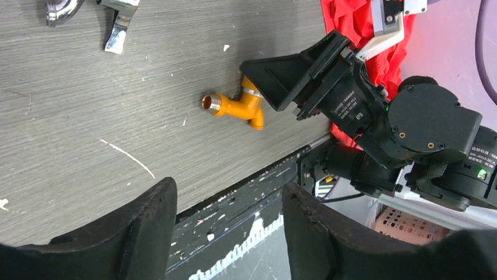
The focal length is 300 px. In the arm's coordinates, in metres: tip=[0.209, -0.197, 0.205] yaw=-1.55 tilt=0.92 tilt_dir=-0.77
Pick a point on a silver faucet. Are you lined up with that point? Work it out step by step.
Silver faucet: pixel (61, 10)
Where the gripper would land if it went straight down: (93, 128)
Gap right in the picture ~ -0.020 m
Gap up in the picture ~ 0.099 m
Picture right, in the arm's axes = (cos(yaw), sin(yaw)) = (cos(-1.55), sin(-1.55)) = (0.021, -1.000)
Picture up, in the arm's axes = (-sin(yaw), cos(yaw)) = (1.000, 0.021)
Move = gap right * picture right + gap up * picture up = -0.020 * (0.021, -1.000) + 0.099 * (1.000, 0.021) = (0.099, 0.022) m
Goal = tip + move = (0.209, -0.197) + (0.099, 0.022) = (0.308, -0.175) m
Length of the move = sqrt(0.099**2 + 0.022**2) = 0.101 m
Lined up (within 0.02 m)? 0.101 >= 0.02, so no
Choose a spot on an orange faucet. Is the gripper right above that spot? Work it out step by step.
Orange faucet: pixel (246, 110)
Where the gripper would land if it went straight down: (93, 128)
Gap right in the picture ~ 0.182 m
Gap up in the picture ~ 0.001 m
Picture right, in the arm's axes = (cos(yaw), sin(yaw)) = (cos(-1.55), sin(-1.55)) = (0.021, -1.000)
Picture up, in the arm's axes = (-sin(yaw), cos(yaw)) = (1.000, 0.021)
Move = gap right * picture right + gap up * picture up = 0.182 * (0.021, -1.000) + 0.001 * (1.000, 0.021) = (0.005, -0.182) m
Goal = tip + move = (0.209, -0.197) + (0.005, -0.182) = (0.214, -0.379) m
Length of the move = sqrt(0.005**2 + (-0.182)**2) = 0.182 m
Lined up (within 0.02 m)? 0.182 >= 0.02, so no
